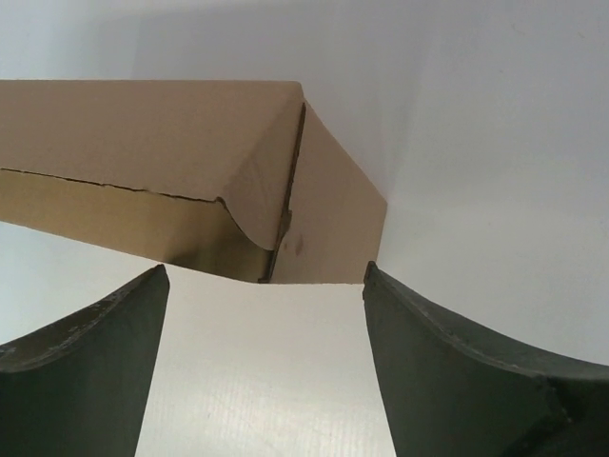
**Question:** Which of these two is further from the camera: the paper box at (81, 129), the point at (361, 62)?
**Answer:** point at (361, 62)

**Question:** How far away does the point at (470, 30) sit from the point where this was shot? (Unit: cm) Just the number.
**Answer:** 28.8

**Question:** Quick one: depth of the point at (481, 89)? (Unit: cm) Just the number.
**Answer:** 28.2

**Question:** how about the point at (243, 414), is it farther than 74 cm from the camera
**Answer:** no

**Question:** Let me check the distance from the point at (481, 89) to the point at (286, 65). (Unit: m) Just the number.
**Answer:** 0.147

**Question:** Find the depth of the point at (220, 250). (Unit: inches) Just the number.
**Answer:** 5.4

